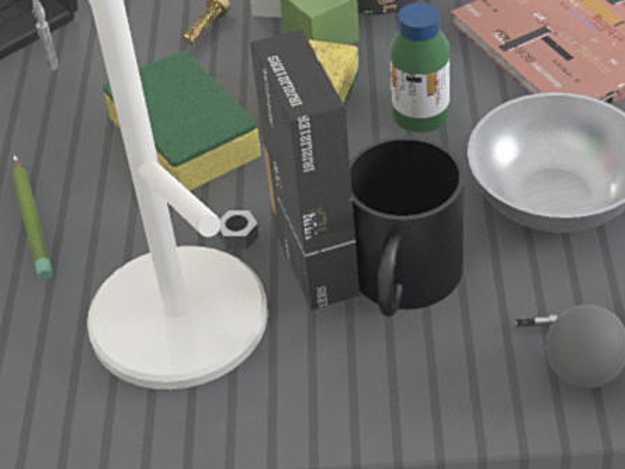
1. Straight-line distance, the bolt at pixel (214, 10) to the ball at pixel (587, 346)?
approx. 48.4 cm
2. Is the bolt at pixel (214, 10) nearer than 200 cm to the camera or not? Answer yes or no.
yes
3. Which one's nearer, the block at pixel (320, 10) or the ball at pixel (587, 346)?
the ball
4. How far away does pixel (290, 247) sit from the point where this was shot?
approx. 91.1 cm
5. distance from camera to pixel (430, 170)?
approx. 89.7 cm
